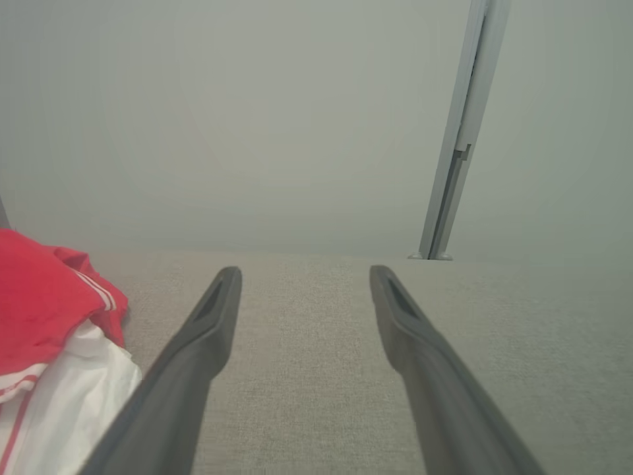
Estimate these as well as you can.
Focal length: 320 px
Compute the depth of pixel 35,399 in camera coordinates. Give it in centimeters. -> 18.2 cm
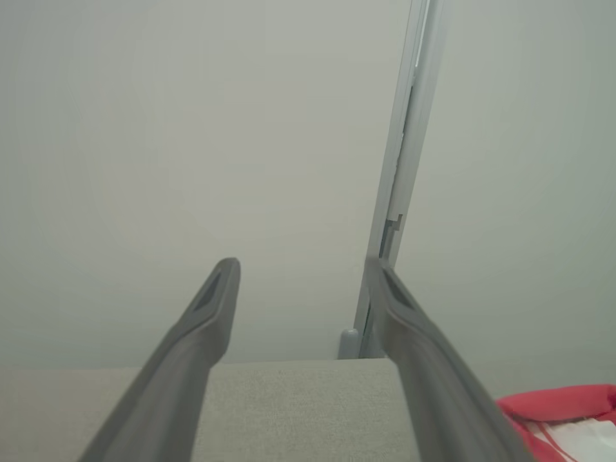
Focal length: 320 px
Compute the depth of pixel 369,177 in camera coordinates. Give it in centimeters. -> 59.8 cm
